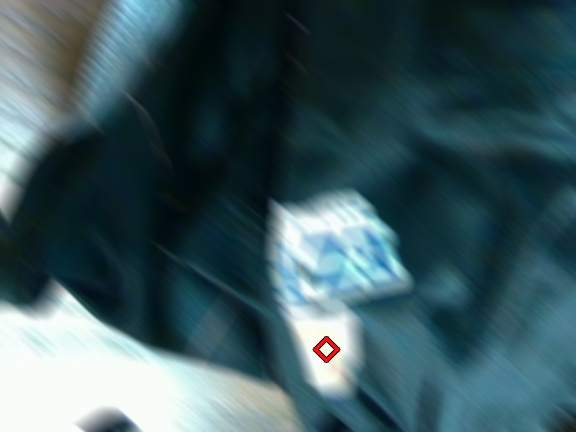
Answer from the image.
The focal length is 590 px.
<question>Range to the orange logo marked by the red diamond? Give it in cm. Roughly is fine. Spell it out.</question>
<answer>thirteen centimetres</answer>
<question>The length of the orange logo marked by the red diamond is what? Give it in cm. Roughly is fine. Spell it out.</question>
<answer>two centimetres</answer>
